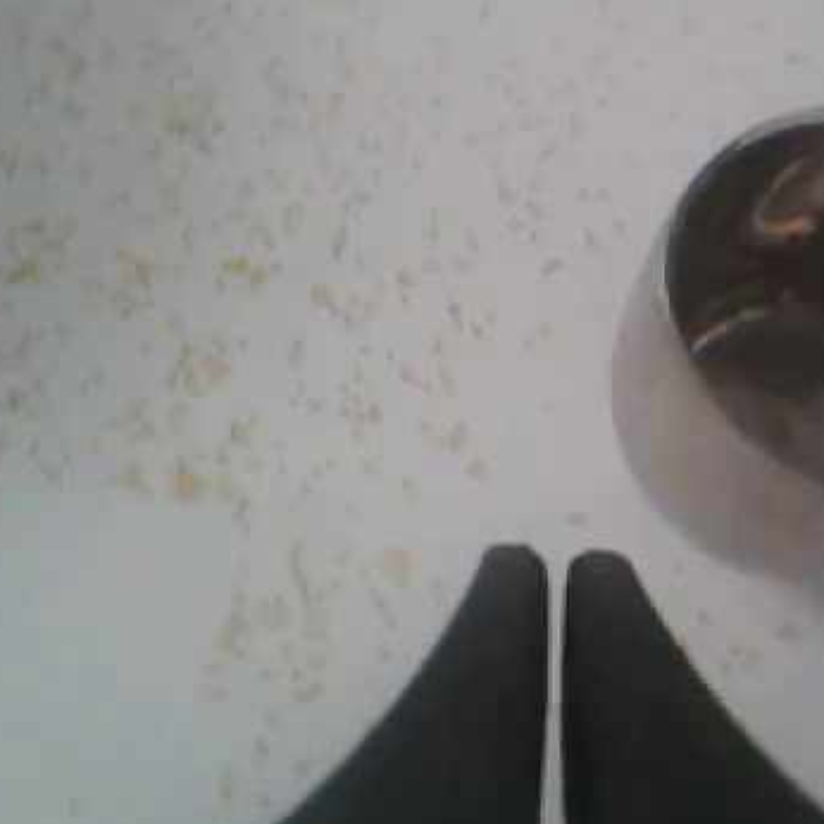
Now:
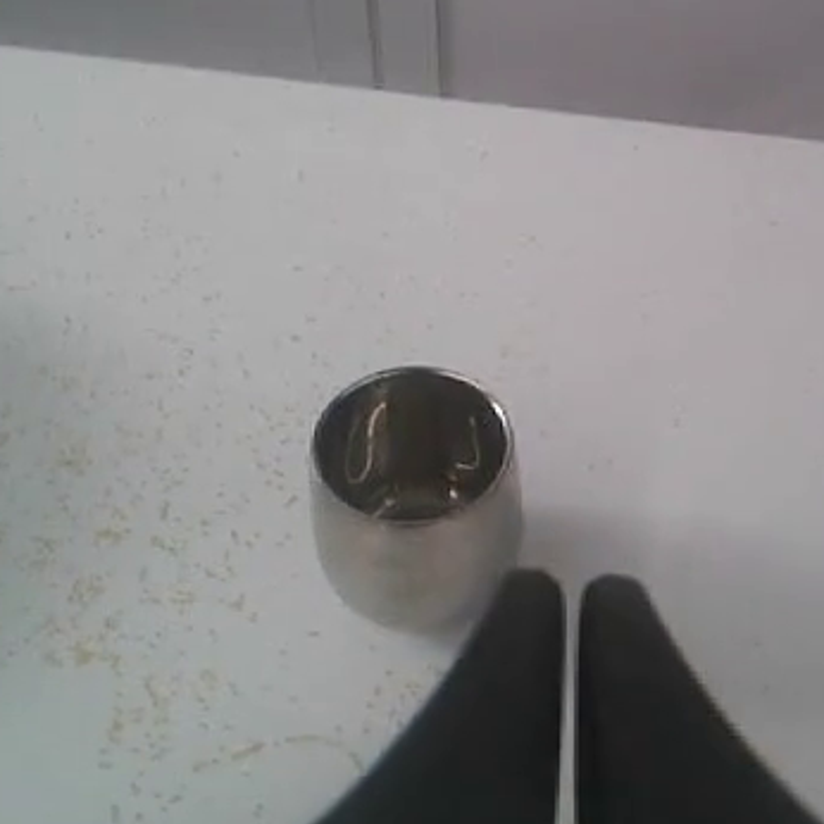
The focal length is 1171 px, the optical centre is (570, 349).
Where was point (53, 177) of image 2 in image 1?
out of view
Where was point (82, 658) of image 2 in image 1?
[186, 489]
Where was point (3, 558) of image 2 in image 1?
[66, 282]
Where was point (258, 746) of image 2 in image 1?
hidden
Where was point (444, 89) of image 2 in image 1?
out of view
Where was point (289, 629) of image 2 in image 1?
[536, 503]
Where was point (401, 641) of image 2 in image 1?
[728, 563]
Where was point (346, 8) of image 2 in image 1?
out of view
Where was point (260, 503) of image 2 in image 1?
[498, 259]
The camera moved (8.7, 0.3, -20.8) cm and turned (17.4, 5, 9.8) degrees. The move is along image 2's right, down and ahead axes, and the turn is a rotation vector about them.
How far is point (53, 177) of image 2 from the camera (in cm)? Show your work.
Same point in image 1: out of view, so can't triangulate
Depth by eye ≈ 59.5 cm
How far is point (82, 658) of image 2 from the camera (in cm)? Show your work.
Same point in image 1: (186, 489)
Lens distortion: small
Without the rotation = (186, 489) rotated by (-17.4, -5, -9.8) degrees = (91, 971)
Parallax in y = 971 - 658 = 313 px
Pixels from centre = 971 - 349 = 622 px
Depth = (focal length × move down - pixels from centre × move ahead) / parallax = (1171 × 0.3 - 622 × (-20.8)) / 313 = (351.3 - (-12937.6)) / 313 = 13288.9 / 313 = 42.5 cm
